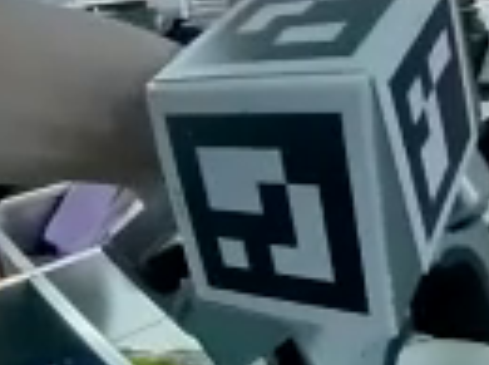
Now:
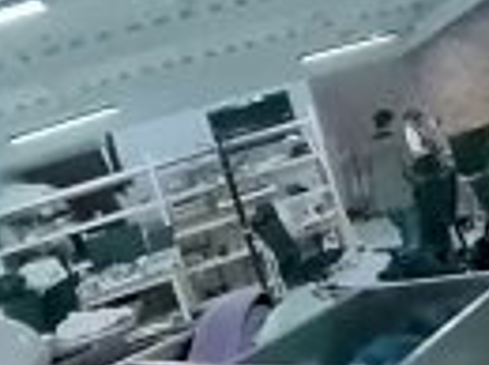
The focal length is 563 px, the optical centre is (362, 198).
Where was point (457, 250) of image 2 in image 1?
[468, 124]
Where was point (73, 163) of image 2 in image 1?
out of view
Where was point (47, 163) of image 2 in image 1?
out of view
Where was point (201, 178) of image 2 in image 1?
out of view
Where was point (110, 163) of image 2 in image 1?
out of view
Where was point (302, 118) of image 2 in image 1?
out of view
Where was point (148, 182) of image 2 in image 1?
out of view
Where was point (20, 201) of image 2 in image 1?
out of view
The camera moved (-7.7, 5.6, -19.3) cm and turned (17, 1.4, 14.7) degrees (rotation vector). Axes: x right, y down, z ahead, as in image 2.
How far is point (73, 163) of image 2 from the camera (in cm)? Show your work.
Match in image 1: out of view, so can't triangulate
Estimated depth ≈ 447.4 cm
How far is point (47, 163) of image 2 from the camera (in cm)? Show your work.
Match in image 1: out of view, so can't triangulate
Estimated depth ≈ 441.8 cm
